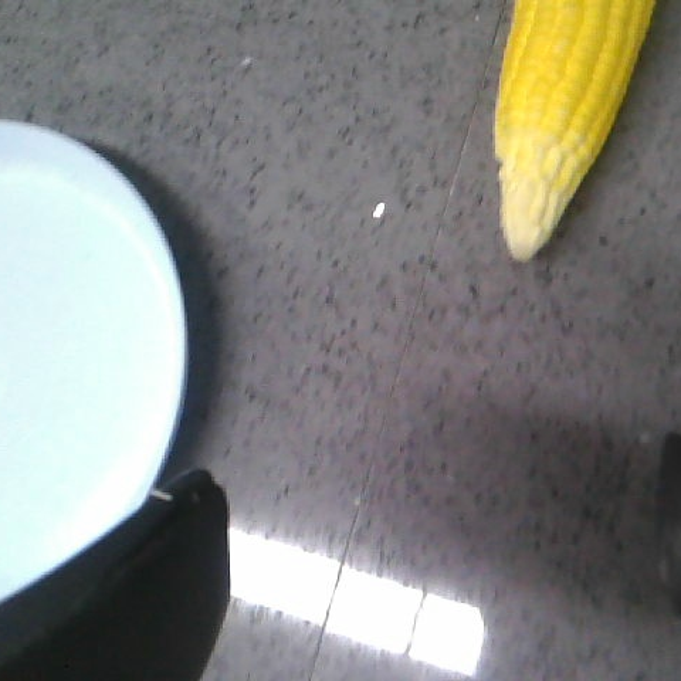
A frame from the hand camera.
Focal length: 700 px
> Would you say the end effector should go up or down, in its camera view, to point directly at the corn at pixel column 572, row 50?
Up
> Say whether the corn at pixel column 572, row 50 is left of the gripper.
No
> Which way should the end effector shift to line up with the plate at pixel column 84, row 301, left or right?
Left
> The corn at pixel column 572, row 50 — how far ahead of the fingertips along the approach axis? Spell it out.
Fifteen centimetres
